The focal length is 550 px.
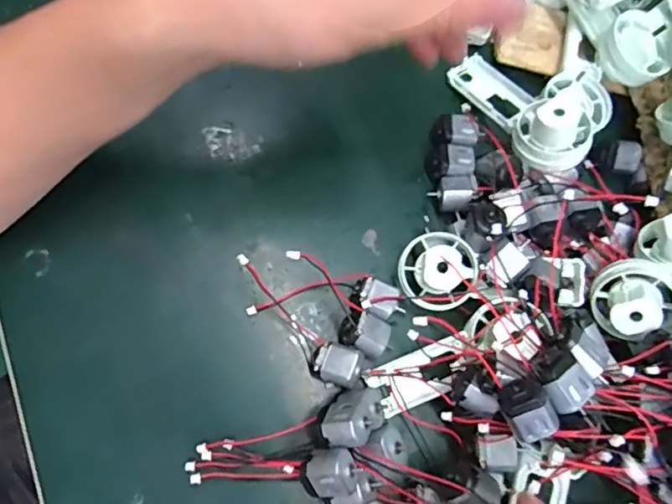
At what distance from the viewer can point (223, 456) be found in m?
0.265

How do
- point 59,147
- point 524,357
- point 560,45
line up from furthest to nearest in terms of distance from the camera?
1. point 560,45
2. point 524,357
3. point 59,147

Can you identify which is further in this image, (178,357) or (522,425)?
(178,357)

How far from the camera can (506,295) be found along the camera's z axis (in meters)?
0.270

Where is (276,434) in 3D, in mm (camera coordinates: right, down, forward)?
(-29, 90, 268)

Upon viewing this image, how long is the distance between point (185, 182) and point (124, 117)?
0.078m

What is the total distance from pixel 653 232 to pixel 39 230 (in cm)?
32.2

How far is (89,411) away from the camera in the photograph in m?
0.269

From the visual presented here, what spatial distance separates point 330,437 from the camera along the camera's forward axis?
24.4 centimetres

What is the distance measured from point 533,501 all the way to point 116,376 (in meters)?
0.200

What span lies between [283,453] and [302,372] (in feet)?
0.132

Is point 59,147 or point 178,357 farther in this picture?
point 178,357

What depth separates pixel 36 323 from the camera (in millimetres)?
275

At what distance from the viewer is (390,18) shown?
187mm

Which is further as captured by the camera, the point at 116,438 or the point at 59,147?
the point at 116,438

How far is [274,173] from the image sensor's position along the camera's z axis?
1.021 feet

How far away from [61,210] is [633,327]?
0.293m

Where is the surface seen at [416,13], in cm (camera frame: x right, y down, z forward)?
(2.8, -8.2, 18.7)

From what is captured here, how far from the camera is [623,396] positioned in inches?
9.43

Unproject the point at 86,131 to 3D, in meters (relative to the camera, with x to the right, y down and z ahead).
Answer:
(-0.100, -0.048, 0.218)

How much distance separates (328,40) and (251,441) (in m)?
0.187

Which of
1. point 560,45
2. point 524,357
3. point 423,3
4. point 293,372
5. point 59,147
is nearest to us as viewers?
point 423,3

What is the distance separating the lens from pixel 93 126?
0.712 feet
